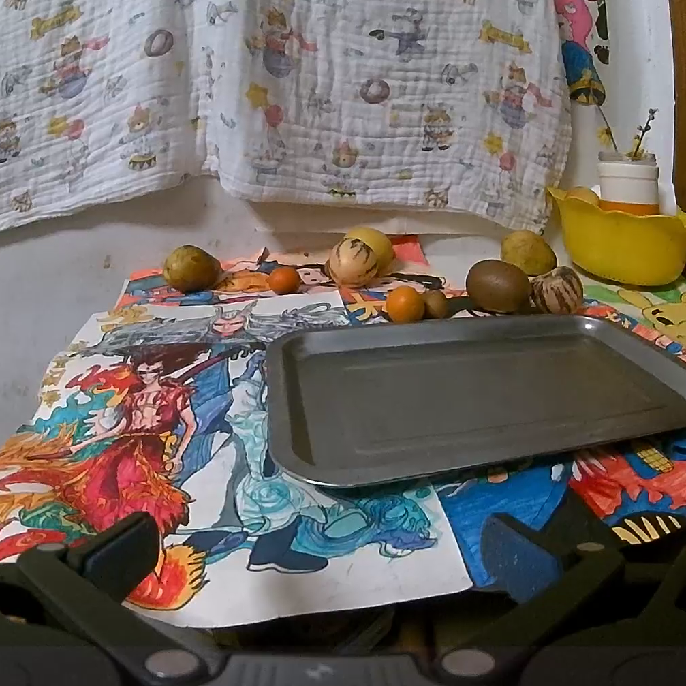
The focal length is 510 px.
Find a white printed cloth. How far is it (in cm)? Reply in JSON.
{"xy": [63, 67], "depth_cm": 47.1}
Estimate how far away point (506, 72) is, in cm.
51.0
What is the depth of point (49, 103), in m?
0.490
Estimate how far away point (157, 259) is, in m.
0.621
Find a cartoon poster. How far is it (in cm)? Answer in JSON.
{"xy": [150, 417], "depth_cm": 32.2}
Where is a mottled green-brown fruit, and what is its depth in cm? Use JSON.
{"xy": [188, 267], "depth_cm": 53.1}
